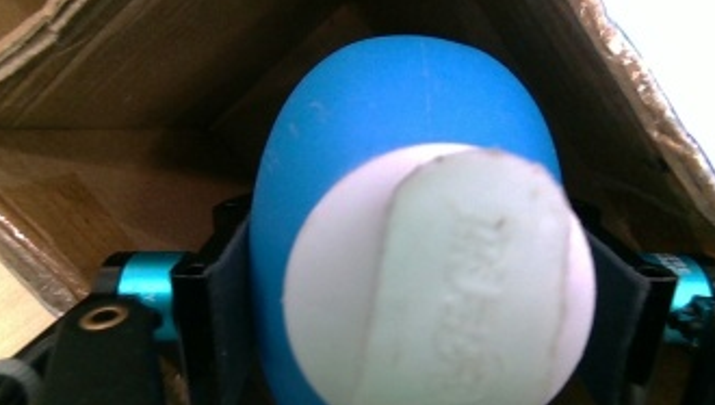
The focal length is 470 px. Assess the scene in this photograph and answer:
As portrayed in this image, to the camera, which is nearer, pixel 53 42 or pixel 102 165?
pixel 53 42

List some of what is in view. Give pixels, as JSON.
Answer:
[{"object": "bottle", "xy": [388, 98]}, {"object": "white cap", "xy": [443, 291]}]

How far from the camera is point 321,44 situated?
0.773ft

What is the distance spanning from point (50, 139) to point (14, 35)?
40 mm

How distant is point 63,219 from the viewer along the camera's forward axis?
8.5cm

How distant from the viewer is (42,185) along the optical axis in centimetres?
9.2

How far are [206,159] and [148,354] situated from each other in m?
0.15

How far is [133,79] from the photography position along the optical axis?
0.12 metres

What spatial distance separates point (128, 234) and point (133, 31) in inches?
1.75

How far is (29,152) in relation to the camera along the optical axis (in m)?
0.10

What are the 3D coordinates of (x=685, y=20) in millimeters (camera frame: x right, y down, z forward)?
(161, -90, 231)

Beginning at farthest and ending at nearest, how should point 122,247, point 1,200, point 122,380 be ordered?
point 122,247 > point 1,200 > point 122,380

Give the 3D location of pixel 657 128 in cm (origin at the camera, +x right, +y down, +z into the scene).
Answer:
(4.6, -1.1, 7.2)

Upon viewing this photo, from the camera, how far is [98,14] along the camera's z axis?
8.0 cm

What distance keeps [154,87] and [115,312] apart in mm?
92

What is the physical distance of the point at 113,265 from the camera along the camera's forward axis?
0.08 m

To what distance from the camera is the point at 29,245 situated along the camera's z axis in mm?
78

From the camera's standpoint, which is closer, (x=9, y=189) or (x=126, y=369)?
(x=126, y=369)
